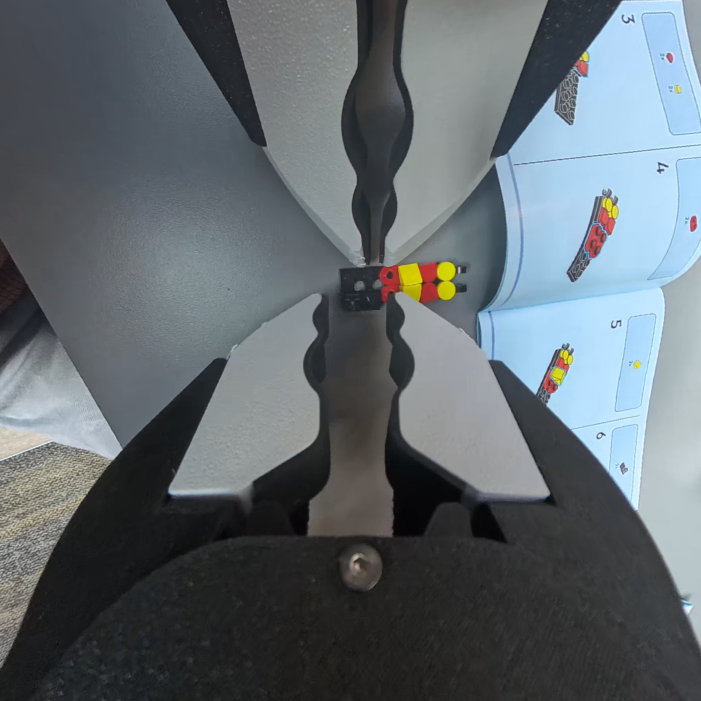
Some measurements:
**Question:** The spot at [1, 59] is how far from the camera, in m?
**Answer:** The spot at [1, 59] sits about 0.106 metres away.

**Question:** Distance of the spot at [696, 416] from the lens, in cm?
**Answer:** I'd say 20.3 centimetres.

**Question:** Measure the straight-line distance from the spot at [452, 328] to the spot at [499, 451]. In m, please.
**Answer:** Looks like 0.044 metres.

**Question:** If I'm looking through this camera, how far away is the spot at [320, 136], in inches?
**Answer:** 3.4 inches or so.

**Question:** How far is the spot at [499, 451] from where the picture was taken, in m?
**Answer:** 0.071 metres or so.

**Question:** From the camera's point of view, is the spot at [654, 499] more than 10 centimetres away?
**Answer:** yes

